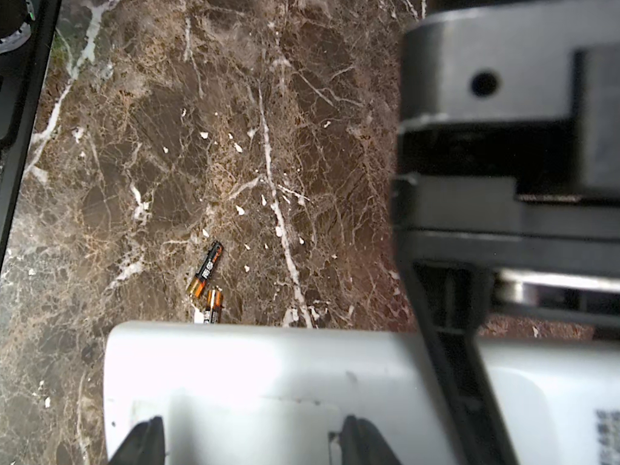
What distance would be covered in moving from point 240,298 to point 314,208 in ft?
0.333

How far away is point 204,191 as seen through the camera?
0.321m

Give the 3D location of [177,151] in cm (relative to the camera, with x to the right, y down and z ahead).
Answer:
(-11.1, -6.3, 32.1)

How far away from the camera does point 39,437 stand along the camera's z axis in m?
0.229

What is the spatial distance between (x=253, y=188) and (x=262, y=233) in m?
0.038

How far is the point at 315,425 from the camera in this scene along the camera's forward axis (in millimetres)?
102

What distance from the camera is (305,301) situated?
0.330 meters

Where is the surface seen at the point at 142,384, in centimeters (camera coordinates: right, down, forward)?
(-4.8, 4.0, 11.1)

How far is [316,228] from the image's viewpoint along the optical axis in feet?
1.164

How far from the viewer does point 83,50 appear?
0.312 metres

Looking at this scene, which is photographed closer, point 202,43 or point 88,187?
point 88,187

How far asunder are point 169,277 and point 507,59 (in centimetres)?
27.4

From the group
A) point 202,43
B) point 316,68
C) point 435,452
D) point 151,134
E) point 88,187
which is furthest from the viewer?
point 316,68

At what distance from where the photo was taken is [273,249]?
332 mm

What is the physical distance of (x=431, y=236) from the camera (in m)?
0.073

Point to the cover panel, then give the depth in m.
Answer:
(256, 462), 0.105 m

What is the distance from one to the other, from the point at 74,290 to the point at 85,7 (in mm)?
235

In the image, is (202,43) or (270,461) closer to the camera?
(270,461)
